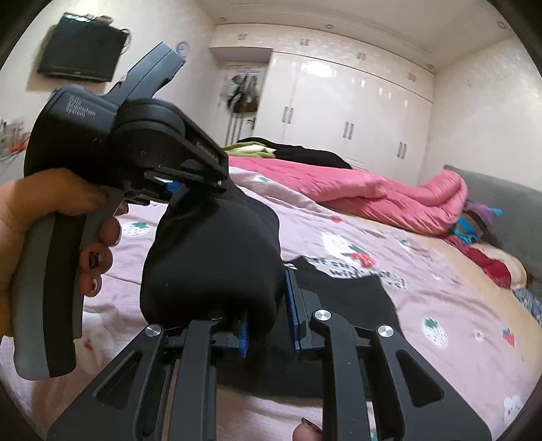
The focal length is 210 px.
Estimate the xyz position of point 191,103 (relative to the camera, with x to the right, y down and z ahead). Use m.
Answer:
(-1.128, -1.721, 2.508)

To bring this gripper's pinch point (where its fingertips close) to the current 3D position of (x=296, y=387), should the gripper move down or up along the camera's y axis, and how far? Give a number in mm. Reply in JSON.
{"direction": "down", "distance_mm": 111}

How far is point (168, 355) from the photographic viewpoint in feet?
0.202

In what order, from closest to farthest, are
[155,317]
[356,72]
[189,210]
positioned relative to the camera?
1. [155,317]
2. [189,210]
3. [356,72]

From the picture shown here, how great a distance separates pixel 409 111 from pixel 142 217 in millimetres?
3119

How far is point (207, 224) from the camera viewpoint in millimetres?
108

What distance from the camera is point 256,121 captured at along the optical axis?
8.173 ft

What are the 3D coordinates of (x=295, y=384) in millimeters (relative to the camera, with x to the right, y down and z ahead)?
(24, 146, 146)

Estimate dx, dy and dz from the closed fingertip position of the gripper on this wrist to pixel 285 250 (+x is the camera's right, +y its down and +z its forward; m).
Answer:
(0.031, 0.018, 0.285)

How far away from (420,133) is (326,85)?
1.449 m

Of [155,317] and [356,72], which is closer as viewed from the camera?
[155,317]

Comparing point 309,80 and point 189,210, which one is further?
point 309,80

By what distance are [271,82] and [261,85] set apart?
52.7 centimetres

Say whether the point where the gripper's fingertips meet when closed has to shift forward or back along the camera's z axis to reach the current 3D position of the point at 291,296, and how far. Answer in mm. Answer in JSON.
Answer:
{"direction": "back", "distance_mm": 38}

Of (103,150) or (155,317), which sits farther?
(155,317)

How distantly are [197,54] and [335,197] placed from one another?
2.850 metres

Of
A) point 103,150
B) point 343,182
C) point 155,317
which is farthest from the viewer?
point 343,182

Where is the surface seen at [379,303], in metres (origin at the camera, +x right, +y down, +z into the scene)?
(0.170, 0.124, 0.272)

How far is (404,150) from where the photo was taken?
2.246m

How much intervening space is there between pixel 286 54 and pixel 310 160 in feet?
7.212

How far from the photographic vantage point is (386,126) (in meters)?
2.199

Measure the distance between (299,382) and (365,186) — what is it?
2.970 ft

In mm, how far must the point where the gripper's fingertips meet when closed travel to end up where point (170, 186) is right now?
112

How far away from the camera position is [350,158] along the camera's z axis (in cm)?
244.3

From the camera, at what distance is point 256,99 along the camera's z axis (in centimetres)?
277.3

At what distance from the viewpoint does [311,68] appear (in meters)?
2.122

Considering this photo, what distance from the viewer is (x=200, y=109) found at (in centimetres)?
278.3
